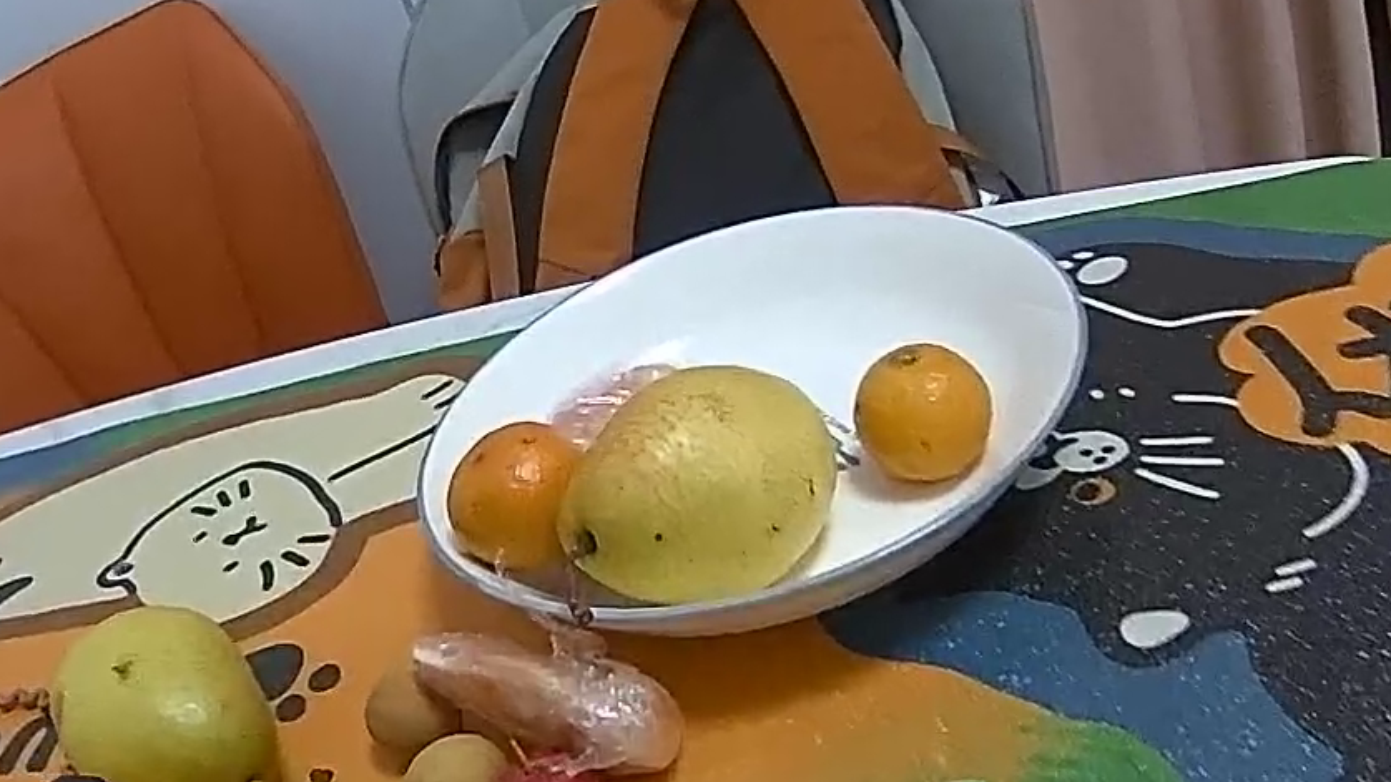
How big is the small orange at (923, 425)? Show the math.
True size ≈ 3.7 cm
Edges: (923, 344), (923, 482)
Size in pixels = 482 - 344 = 138 px
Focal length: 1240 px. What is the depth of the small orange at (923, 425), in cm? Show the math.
Distance from the camera = focal length · true size / size in pixels = 1240 · 3.7 / 138 = 33.2 cm
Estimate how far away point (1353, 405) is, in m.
0.296
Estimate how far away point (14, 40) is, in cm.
116.9
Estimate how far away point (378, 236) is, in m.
1.187
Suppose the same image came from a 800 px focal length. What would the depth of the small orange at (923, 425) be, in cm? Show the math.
Distance from the camera = focal length · true size / size in pixels = 800 · 3.7 / 138 = 21.4 cm
